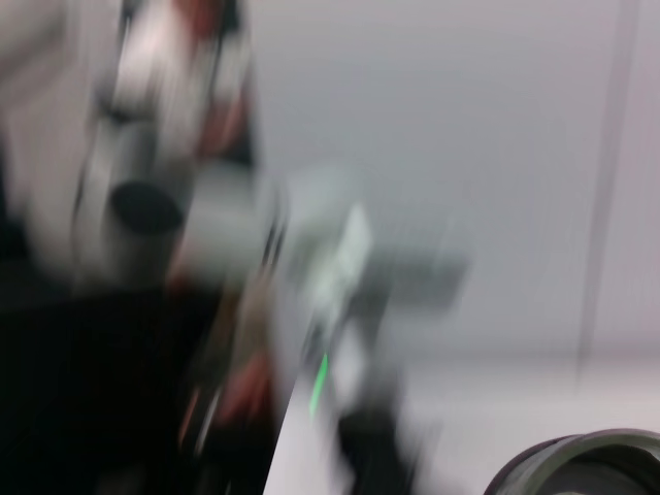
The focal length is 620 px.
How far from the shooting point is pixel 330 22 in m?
0.668

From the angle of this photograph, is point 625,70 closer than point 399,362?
Yes

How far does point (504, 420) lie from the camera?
0.719 metres

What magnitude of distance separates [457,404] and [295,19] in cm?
47.8

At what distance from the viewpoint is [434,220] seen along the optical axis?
2.472ft

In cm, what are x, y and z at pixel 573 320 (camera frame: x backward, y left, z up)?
(-79.1, -29.9, -9.0)

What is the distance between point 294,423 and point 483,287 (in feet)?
0.938

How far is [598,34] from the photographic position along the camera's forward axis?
2.137 feet

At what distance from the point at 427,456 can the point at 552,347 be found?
240mm

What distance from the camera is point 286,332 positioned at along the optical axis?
824mm

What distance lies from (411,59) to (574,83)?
0.176m

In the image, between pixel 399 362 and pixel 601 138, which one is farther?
pixel 399 362

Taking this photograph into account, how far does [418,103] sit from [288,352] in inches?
14.31

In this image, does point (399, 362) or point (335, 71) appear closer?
point (335, 71)

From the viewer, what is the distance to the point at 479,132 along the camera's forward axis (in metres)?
0.707

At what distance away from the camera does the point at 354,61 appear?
68.3 centimetres

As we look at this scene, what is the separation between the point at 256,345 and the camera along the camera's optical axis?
1309 mm

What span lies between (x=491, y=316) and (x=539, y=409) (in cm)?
12.8

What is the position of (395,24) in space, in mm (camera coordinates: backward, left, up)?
(-663, -63, 237)

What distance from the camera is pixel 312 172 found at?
742 millimetres

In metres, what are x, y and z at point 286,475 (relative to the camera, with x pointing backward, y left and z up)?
(-0.675, 0.054, -0.244)
